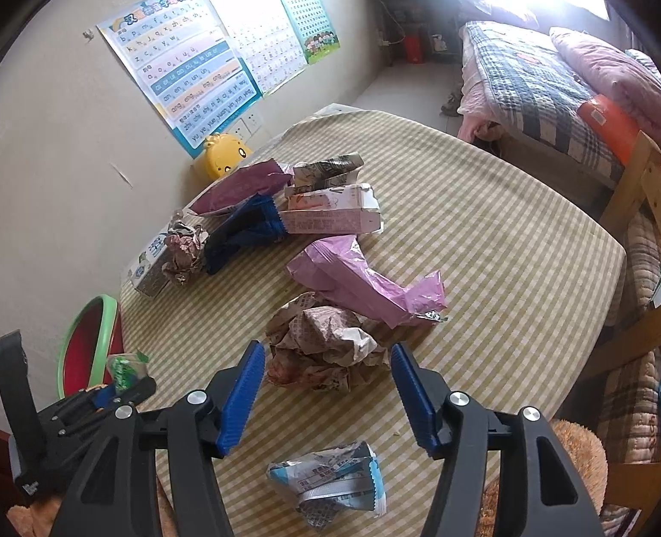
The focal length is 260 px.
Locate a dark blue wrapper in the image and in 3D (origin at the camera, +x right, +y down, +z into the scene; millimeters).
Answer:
(246, 233), at (-84, -36, 255)

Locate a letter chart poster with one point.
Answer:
(182, 75)

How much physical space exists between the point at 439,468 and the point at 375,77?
2.170 m

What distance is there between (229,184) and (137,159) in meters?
0.478

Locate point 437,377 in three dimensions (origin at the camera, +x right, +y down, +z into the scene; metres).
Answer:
(0.040, 0.040, 0.086)

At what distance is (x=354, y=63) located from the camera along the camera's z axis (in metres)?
1.307

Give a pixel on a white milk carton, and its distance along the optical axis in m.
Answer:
[150,268], 0.284 m

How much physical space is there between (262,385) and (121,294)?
336 millimetres

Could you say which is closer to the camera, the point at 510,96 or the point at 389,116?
the point at 510,96

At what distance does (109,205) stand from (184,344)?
52.1 cm

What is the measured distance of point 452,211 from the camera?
23.7 cm

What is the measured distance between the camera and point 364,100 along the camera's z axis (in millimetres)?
1398

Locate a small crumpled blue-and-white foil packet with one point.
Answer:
[327, 486]

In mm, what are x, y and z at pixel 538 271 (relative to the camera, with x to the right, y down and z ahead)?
(180, 0, 176)

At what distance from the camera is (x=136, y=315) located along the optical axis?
30.3cm

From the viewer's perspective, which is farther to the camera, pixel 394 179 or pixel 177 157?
pixel 177 157

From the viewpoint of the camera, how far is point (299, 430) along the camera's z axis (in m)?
0.173

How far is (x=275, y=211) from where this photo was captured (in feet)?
0.818

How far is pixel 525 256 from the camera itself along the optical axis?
0.614 ft

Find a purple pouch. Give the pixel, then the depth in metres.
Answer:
(237, 190), 0.297 metres

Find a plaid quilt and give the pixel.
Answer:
(537,88)

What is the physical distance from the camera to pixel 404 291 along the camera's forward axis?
0.158 metres

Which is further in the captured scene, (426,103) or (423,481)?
(426,103)
